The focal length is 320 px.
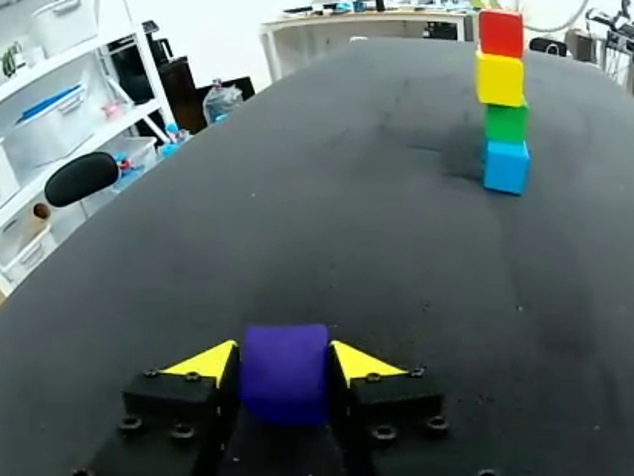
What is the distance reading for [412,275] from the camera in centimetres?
16.5

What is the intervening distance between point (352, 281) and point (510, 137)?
0.150 metres

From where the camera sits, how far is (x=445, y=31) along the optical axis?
1.967 meters

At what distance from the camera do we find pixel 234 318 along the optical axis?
0.158m

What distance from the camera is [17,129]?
2.794 ft

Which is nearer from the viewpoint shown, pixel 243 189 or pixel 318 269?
pixel 318 269

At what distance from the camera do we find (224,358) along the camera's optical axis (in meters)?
0.097

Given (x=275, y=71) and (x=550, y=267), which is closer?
(x=550, y=267)

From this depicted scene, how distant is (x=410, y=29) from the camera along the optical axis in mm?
2602

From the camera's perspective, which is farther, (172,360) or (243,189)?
(243,189)

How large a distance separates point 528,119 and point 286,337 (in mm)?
351

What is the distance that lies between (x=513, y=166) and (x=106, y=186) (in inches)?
45.59

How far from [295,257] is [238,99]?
2.033 m

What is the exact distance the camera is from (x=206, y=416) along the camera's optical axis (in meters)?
0.068

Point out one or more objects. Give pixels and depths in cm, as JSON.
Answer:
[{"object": "purple cube", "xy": [284, 369], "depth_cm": 10.2}]

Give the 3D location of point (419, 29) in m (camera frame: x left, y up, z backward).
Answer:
(-1.062, 1.990, -2.565)

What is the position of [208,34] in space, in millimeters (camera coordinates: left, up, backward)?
(822, 1606, -2075)

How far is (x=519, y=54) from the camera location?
159 mm
